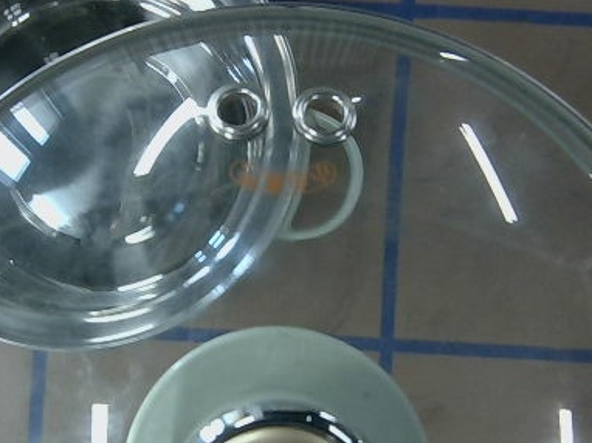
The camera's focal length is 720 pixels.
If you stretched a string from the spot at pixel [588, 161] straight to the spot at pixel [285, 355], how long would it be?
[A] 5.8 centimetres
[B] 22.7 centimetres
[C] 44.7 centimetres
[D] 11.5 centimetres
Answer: D
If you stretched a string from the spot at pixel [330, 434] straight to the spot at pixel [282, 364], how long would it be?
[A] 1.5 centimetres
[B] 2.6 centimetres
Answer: B
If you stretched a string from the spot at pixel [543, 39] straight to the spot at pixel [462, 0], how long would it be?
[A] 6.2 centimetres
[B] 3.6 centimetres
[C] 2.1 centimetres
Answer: A
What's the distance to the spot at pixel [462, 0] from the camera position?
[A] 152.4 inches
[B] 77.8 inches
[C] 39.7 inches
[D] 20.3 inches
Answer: D
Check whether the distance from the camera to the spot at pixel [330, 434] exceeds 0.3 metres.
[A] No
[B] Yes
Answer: A
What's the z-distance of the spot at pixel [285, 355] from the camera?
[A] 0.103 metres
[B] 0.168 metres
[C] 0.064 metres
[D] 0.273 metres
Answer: B
